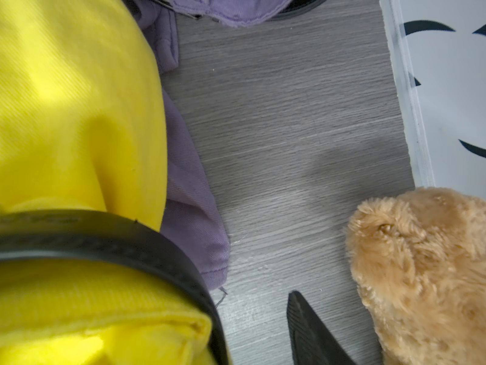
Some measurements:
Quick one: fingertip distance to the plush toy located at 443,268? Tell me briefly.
Around 4.5 inches to the plush toy located at 443,268.
